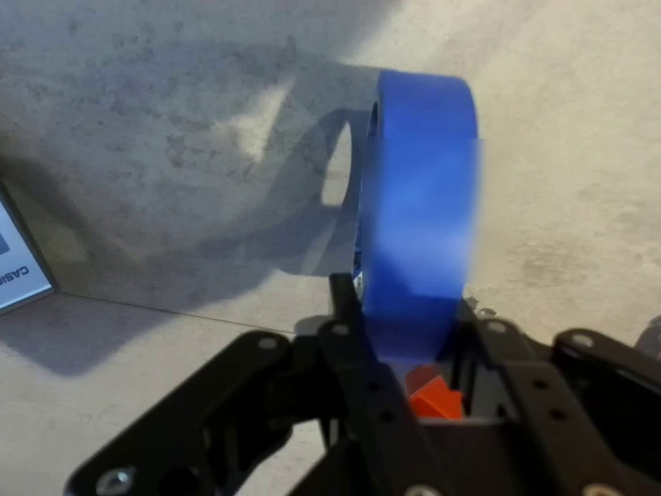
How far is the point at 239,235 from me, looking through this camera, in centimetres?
23.0cm.
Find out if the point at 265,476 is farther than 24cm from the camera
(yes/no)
Yes.
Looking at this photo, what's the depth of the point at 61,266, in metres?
0.235m.
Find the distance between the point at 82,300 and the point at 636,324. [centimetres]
28.2cm.
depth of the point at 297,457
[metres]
0.316m.
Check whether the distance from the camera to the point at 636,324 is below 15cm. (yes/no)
No.
